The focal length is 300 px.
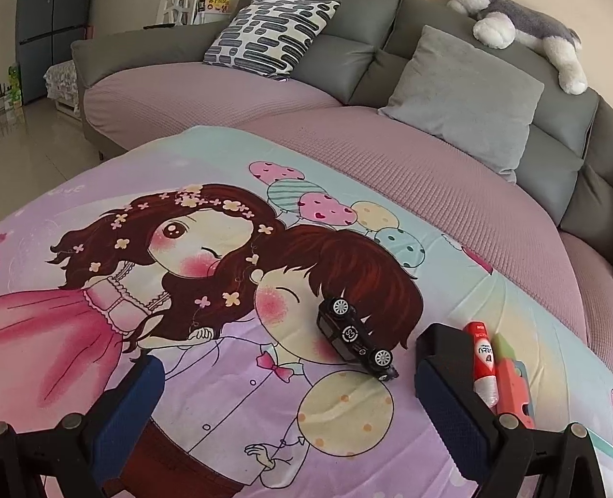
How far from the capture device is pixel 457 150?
643 millimetres

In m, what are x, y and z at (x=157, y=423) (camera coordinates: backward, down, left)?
(-0.133, 0.099, 0.085)

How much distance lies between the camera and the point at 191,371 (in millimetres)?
165

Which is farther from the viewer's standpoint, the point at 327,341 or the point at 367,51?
the point at 367,51

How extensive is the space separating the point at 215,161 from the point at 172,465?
31.8cm

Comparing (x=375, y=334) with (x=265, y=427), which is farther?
(x=375, y=334)

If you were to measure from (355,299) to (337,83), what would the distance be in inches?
35.52

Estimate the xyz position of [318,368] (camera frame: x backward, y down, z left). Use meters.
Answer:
(-0.190, 0.081, -0.009)

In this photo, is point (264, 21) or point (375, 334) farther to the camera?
point (264, 21)

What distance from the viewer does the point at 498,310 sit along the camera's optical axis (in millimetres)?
264

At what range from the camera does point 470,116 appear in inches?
24.51

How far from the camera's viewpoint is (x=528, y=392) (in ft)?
0.590

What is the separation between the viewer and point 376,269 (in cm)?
26.3

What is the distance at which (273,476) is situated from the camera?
0.423 feet

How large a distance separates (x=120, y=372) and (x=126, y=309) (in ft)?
0.165

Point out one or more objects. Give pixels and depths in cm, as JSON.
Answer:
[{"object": "car", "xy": [354, 337], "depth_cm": 18.2}]

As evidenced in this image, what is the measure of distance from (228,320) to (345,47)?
102.3 centimetres

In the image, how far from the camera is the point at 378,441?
0.157 m
